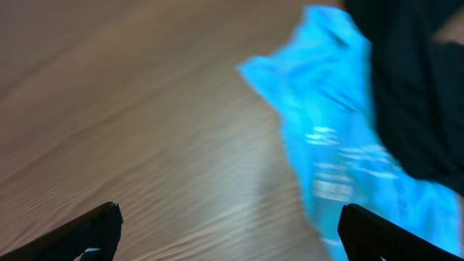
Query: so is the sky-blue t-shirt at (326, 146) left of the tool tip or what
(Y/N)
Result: N.
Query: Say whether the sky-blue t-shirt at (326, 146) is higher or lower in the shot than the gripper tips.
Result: Higher.
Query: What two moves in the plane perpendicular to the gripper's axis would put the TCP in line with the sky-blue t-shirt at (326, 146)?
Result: 121 mm to the right / 71 mm down.
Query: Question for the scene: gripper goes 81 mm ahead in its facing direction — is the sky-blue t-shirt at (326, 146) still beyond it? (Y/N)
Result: Y.
